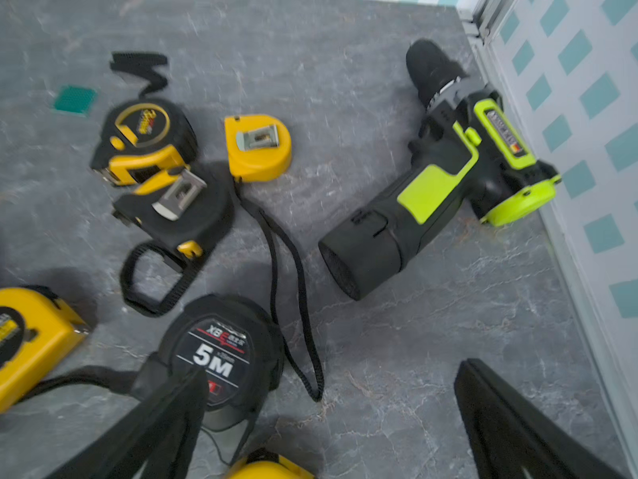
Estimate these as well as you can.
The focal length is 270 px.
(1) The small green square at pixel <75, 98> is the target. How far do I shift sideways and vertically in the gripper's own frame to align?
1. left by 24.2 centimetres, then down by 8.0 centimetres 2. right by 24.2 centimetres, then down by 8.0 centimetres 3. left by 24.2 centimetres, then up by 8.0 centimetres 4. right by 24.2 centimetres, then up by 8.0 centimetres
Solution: 3
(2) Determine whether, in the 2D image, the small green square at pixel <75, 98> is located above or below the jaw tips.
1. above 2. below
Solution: 1
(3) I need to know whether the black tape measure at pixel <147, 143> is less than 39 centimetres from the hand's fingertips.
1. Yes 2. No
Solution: 1
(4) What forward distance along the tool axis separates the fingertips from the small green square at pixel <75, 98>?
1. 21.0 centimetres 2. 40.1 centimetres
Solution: 1
